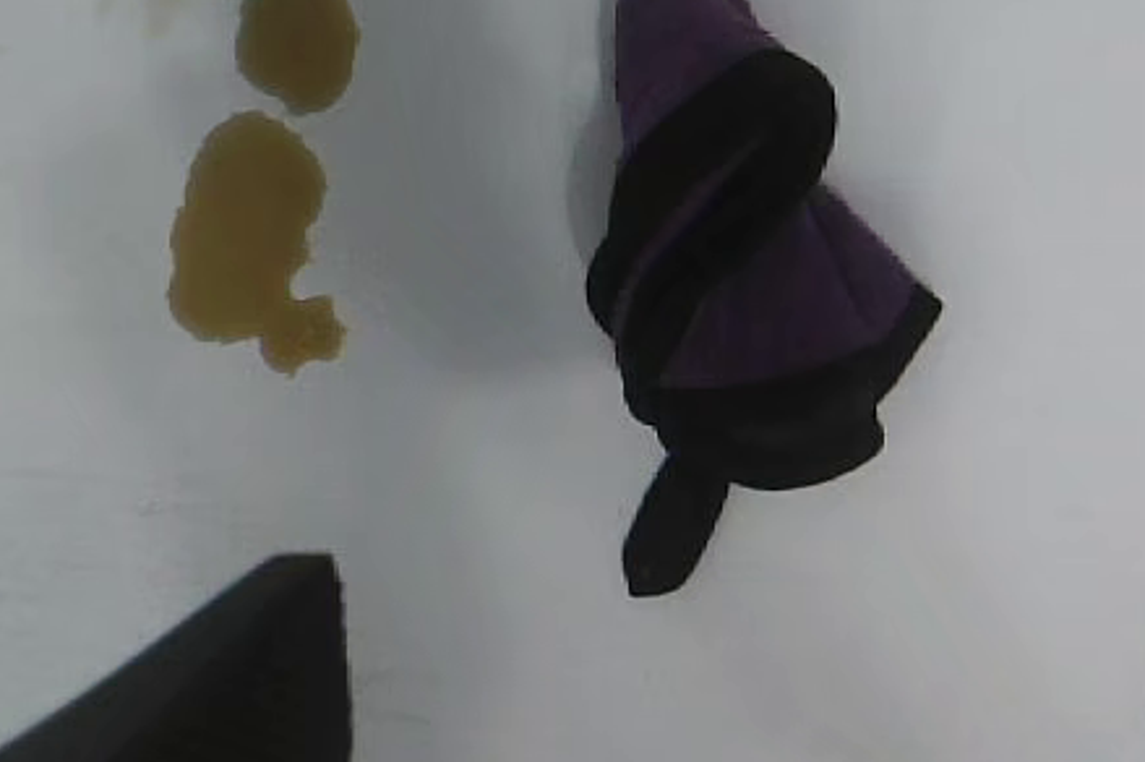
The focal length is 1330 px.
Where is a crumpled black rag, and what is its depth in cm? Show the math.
Pixel: (736, 293)
Edges: (586, 287), (888, 245)
Size in pixels = sqrt((888 - 586)^2 + (287 - 245)^2) = 305 px
Physical size: about 6.1 cm
Distance = focal length * physical size / size in pixels = 1330 * 6.1 / 305 = 26.6 cm
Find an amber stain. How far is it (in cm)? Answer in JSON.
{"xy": [254, 215], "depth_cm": 31.4}
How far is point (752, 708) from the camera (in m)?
0.300
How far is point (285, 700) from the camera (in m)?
0.106
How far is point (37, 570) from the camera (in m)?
0.344
